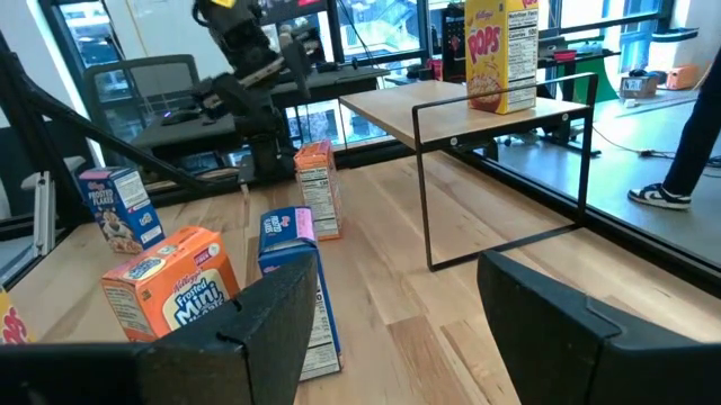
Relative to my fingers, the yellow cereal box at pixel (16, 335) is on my left.
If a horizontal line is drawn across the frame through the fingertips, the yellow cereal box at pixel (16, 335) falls below it.
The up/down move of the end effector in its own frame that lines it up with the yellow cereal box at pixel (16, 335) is 134 millimeters down.
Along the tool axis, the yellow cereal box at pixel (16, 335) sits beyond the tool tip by 126 millimeters.
